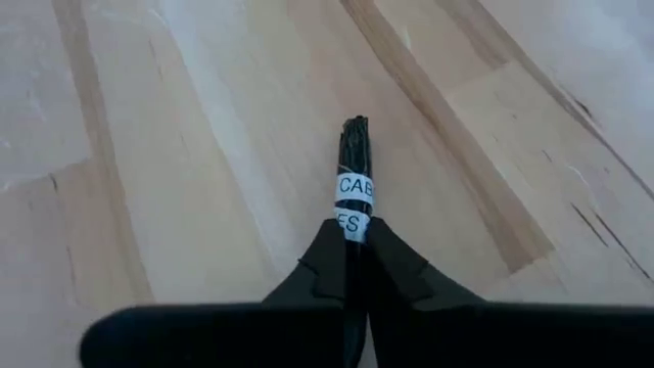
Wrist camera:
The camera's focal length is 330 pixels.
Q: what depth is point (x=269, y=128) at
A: That's 0.11 m.
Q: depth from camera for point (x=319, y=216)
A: About 0.10 m from the camera.
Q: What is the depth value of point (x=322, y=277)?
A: The camera is 0.07 m from point (x=322, y=277).
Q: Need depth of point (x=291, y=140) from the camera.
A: Roughly 0.11 m.
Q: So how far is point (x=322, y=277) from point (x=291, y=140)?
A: My estimate is 0.05 m.
